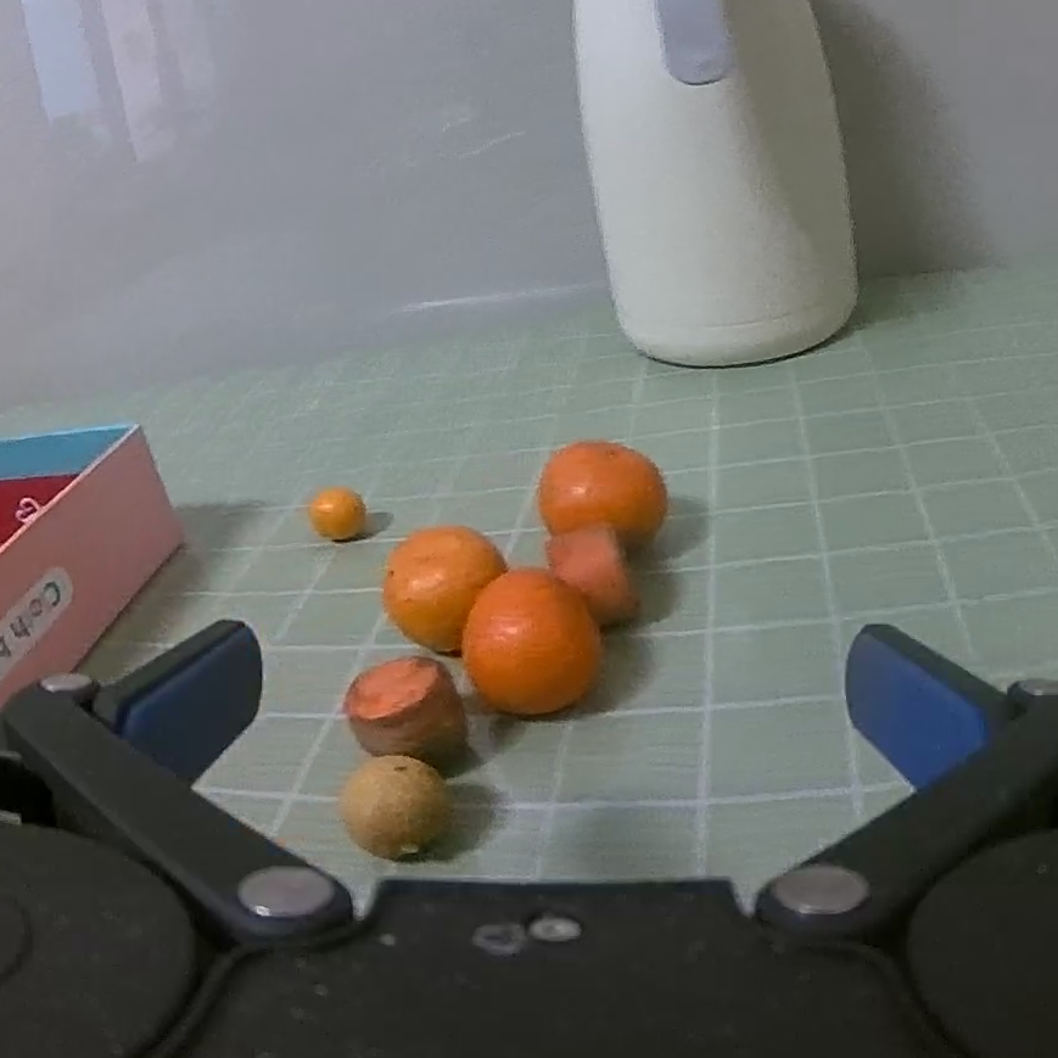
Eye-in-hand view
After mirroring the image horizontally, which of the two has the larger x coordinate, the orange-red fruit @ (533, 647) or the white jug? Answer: The orange-red fruit
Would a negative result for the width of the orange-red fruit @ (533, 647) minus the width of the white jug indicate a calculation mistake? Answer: No
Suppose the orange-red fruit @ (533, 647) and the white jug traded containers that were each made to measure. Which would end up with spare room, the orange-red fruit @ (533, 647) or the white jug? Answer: The orange-red fruit
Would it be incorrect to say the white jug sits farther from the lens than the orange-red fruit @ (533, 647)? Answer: No
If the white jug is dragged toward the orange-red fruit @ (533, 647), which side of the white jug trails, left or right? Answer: Right
